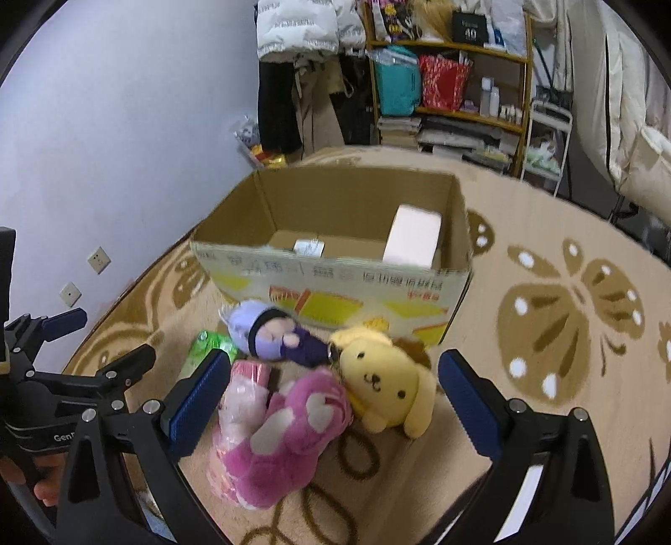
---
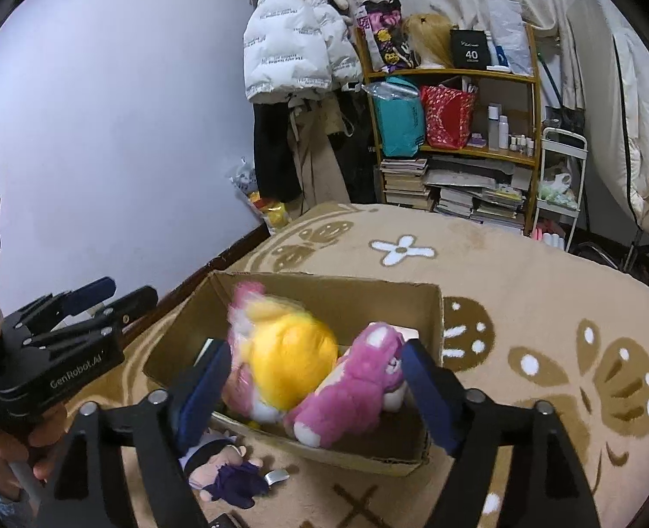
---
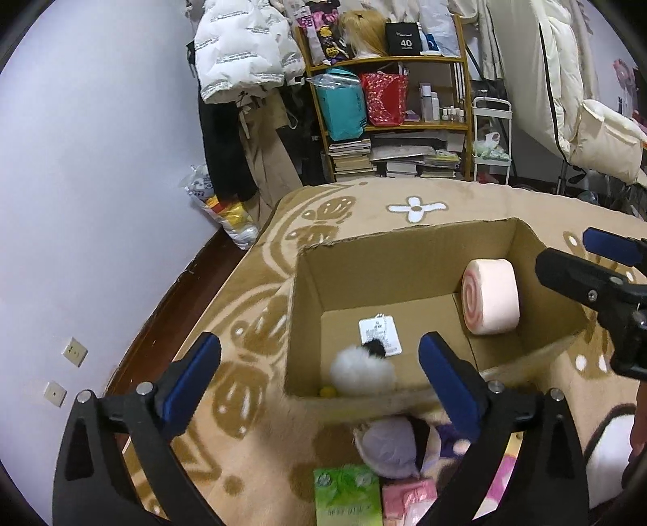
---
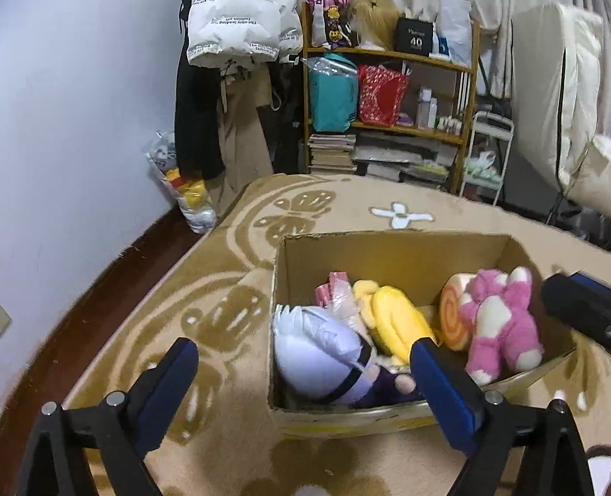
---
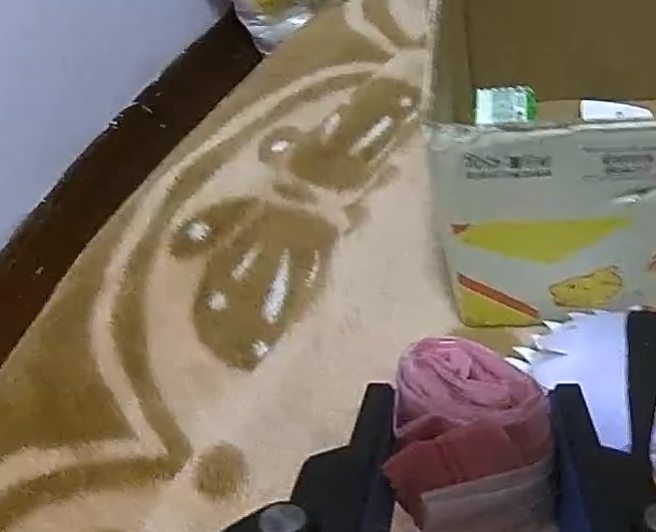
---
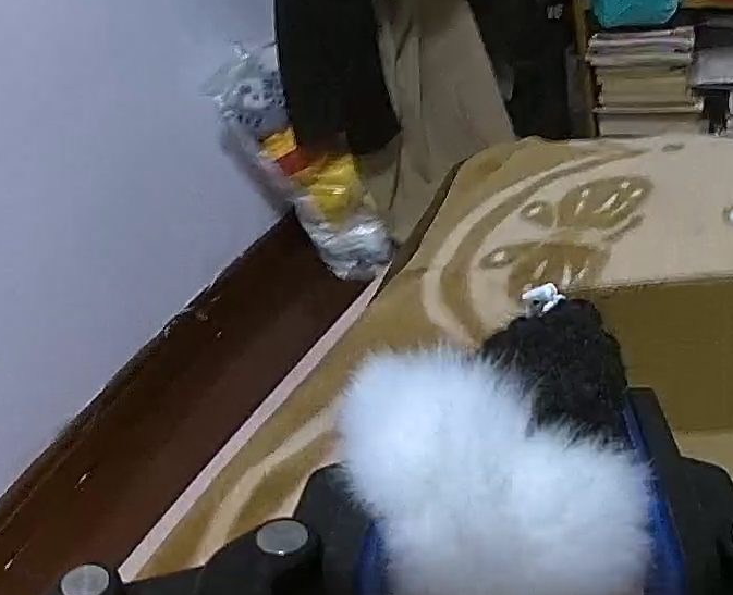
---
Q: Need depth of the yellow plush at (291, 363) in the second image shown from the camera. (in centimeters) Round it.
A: 21 cm
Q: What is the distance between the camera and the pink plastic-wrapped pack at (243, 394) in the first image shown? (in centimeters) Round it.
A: 19 cm
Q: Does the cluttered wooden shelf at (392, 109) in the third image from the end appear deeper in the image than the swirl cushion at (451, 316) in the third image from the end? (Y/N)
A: Y
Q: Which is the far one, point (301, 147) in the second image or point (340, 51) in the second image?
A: Point (301, 147) in the second image
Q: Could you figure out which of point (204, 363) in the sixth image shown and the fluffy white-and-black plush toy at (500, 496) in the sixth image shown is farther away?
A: Point (204, 363) in the sixth image shown
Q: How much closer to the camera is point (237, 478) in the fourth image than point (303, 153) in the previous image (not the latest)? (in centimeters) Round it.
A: 20 cm
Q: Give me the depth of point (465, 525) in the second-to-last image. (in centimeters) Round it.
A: 9 cm
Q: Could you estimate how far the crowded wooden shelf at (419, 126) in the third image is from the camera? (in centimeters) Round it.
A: 93 cm
